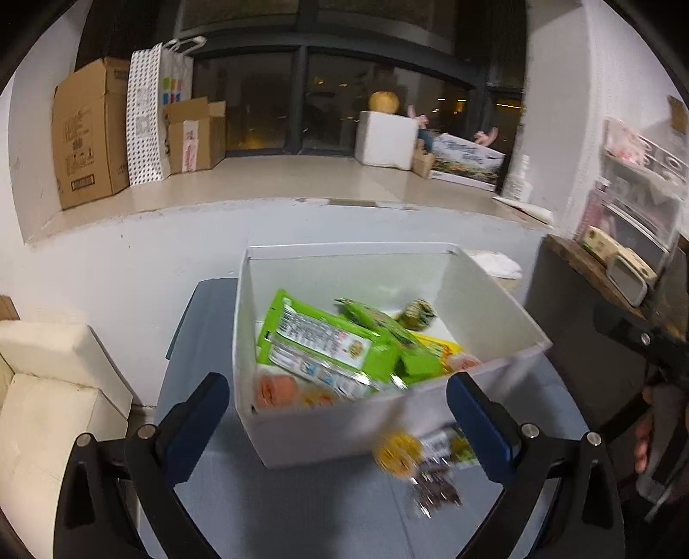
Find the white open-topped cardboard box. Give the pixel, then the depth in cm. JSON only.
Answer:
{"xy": [340, 424], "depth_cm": 16.0}

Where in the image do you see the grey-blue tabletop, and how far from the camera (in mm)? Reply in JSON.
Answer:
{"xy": [267, 508], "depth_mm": 173}

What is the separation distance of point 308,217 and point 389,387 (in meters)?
0.306

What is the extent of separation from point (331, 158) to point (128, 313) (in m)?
0.763

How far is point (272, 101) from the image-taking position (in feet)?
2.301

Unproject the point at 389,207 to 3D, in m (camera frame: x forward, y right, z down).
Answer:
(0.450, 0.089, -0.163)

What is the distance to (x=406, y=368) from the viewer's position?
0.261 meters

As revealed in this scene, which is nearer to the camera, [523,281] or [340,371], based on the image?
[340,371]

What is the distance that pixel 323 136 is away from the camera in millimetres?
825

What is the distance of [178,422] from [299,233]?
16.08 inches

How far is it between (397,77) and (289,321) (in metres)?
0.969

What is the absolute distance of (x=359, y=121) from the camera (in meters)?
0.740

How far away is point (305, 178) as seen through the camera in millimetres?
541

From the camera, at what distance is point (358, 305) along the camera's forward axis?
33.5 cm

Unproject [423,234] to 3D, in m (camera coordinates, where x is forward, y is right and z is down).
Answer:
(0.494, 0.164, -0.126)

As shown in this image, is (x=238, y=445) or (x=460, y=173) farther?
(x=460, y=173)

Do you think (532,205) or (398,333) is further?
(532,205)

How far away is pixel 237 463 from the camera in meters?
0.203

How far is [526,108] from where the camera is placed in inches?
21.66
